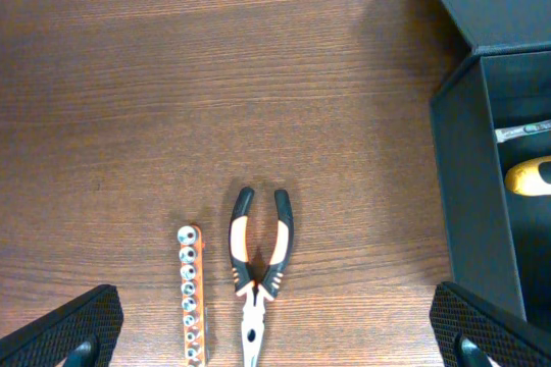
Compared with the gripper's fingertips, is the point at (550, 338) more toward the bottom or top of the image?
Bottom.
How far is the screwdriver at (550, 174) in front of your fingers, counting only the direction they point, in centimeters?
16cm.
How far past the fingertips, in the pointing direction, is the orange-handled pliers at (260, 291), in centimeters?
13cm.
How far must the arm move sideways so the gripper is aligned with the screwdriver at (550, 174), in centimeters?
Right: 21cm.
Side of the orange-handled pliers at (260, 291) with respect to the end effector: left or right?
Left.
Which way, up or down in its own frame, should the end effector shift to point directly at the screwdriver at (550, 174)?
Down.
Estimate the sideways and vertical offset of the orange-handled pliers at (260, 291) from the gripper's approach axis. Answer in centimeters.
Left: 1cm, down: 12cm.
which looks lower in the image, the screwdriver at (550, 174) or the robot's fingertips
The robot's fingertips.
